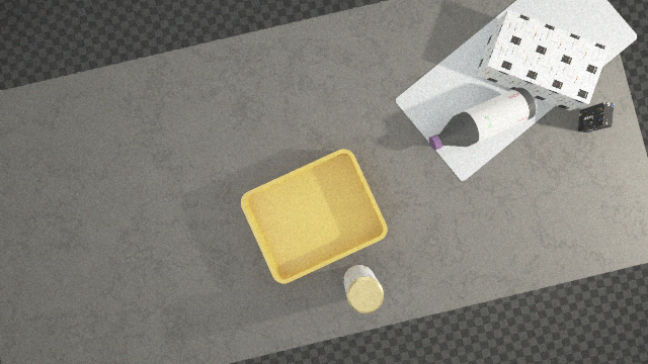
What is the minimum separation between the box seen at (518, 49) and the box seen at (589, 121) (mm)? 20 millimetres
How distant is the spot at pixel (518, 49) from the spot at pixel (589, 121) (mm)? 213 millimetres
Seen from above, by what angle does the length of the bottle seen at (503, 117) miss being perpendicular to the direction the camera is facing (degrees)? 24°
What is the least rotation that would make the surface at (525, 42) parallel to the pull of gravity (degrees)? 90°
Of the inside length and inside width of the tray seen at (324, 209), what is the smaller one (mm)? 184 millimetres
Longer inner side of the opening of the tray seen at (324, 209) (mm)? 234 millimetres
